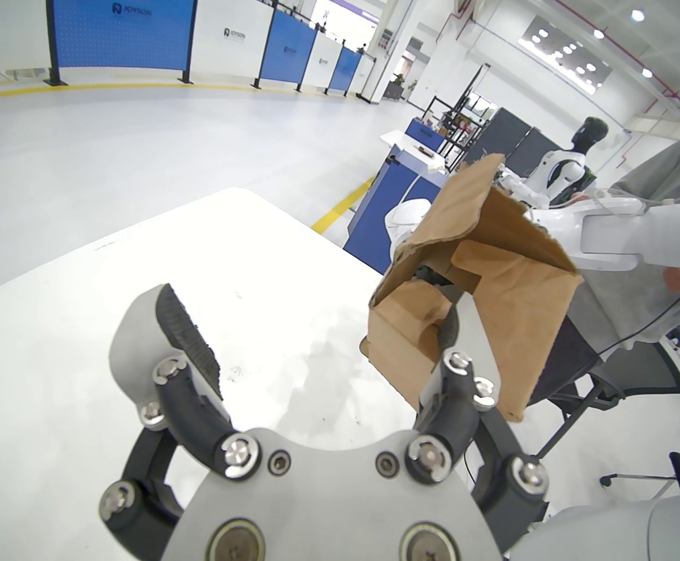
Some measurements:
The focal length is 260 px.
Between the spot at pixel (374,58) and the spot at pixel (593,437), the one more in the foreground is the spot at pixel (593,437).
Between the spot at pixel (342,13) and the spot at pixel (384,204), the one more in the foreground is the spot at pixel (384,204).
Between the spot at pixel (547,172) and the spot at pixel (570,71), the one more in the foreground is the spot at pixel (547,172).
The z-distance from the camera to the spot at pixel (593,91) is 4.57 m.
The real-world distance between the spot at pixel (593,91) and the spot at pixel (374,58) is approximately 4.65 m.
